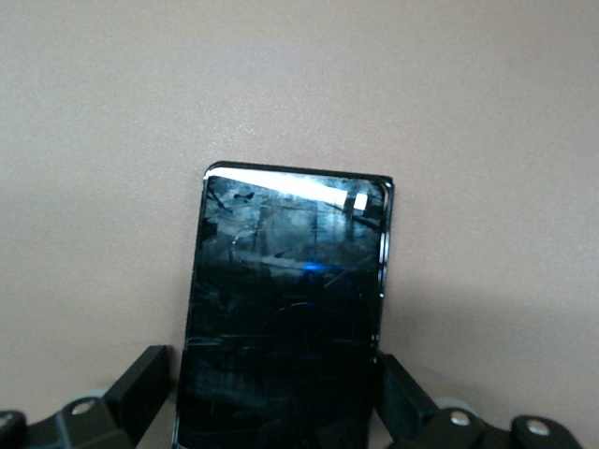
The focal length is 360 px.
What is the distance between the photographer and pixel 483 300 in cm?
14.1

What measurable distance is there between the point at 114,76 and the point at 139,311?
0.10 meters

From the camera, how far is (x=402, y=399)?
0.12 meters

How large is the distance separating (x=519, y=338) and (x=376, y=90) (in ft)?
0.37

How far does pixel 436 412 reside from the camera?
10.3 cm

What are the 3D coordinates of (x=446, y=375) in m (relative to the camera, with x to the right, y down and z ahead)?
(0.057, 0.059, 0.141)

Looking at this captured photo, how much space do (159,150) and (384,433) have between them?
0.15 meters

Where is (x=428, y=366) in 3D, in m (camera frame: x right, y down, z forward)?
(0.050, 0.055, 0.141)

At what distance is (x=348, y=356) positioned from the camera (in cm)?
13.4

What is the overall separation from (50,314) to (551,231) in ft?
0.68

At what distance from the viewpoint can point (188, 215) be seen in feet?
0.49

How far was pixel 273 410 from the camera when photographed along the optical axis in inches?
5.25

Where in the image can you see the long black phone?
(285,310)

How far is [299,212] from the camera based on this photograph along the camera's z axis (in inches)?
5.45

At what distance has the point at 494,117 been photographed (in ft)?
0.47
